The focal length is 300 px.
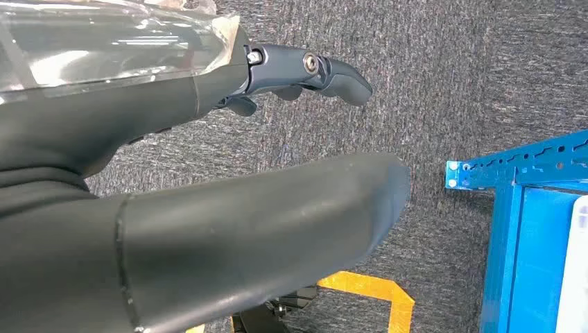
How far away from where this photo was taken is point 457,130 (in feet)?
1.90

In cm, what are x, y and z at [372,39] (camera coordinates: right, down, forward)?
(15.9, -26.8, 61.4)

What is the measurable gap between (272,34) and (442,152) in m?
0.42

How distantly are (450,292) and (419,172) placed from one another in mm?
229

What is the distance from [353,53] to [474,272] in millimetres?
484

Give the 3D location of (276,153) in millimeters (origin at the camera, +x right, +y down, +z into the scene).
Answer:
(-38, -32, 604)

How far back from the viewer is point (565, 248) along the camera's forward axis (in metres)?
0.34

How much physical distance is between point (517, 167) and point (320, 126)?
0.34 metres

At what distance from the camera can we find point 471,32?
59.6 cm

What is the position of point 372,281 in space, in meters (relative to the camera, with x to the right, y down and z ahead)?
(0.145, 0.211, 0.562)

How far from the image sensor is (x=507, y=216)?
0.35m

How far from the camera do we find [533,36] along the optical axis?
58.5cm

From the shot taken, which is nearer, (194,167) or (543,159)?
(543,159)

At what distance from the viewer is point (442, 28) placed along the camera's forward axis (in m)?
0.60

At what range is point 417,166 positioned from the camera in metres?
0.58

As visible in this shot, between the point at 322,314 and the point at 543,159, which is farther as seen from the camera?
the point at 322,314

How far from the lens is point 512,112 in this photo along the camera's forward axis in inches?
22.52

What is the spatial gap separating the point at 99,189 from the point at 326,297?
0.52 m

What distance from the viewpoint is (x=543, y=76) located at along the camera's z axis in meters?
0.57

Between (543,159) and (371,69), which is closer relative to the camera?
(543,159)

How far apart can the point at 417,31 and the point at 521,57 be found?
0.679 feet
